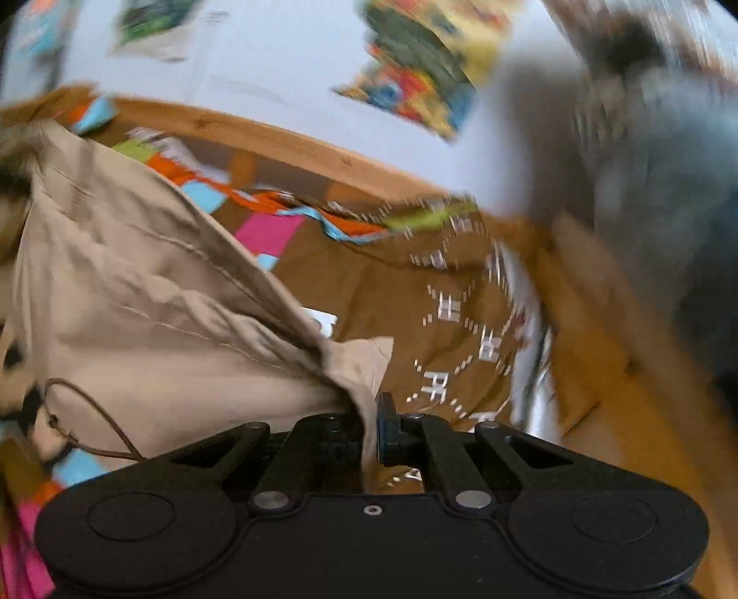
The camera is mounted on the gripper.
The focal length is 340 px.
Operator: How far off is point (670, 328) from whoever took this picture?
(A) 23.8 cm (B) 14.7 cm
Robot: (A) 23.8 cm
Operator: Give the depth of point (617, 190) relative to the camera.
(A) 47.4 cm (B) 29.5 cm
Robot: (B) 29.5 cm
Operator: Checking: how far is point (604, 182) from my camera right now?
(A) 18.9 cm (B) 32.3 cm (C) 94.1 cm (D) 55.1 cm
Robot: (B) 32.3 cm
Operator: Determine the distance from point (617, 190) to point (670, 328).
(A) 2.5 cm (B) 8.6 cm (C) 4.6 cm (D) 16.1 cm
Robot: (D) 16.1 cm
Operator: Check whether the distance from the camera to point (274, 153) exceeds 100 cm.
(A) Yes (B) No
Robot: (B) No
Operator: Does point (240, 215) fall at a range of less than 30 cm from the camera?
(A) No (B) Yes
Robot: (A) No
